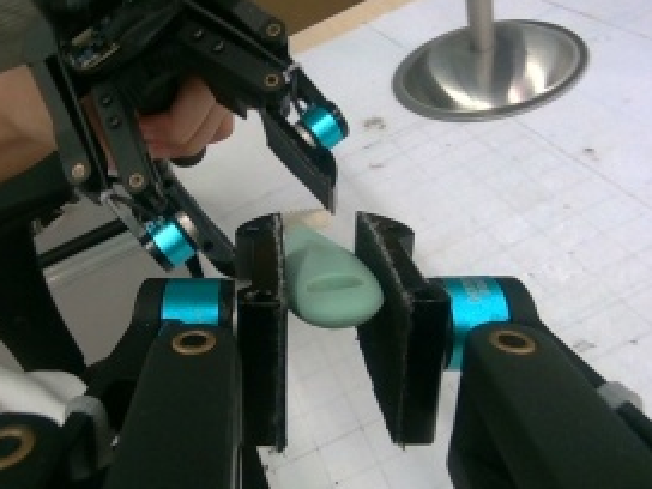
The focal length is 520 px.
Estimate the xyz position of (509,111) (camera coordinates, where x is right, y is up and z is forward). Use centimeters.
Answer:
(13.3, 9.8, 39.7)

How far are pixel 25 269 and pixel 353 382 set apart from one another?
367mm

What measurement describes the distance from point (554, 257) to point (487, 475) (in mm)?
254

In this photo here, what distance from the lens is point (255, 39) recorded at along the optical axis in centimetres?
19.6

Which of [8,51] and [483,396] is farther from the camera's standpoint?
[8,51]

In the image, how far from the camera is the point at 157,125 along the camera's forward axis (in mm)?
238

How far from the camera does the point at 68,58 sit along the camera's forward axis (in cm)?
18.6

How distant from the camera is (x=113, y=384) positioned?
0.067 m

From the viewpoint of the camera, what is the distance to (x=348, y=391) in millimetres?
272

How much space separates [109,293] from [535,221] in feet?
3.996

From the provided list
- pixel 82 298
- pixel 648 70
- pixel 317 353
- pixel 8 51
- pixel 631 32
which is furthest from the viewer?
pixel 8 51

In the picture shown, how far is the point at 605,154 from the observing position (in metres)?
0.346

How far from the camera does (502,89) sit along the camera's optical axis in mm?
409

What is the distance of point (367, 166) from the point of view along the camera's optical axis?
0.395 m

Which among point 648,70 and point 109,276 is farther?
point 109,276

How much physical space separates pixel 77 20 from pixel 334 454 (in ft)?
0.715

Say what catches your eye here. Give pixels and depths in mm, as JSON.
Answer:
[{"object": "spatula", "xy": [329, 284], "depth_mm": 86}]

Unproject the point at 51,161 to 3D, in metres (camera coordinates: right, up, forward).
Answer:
(-0.238, 0.072, 0.427)
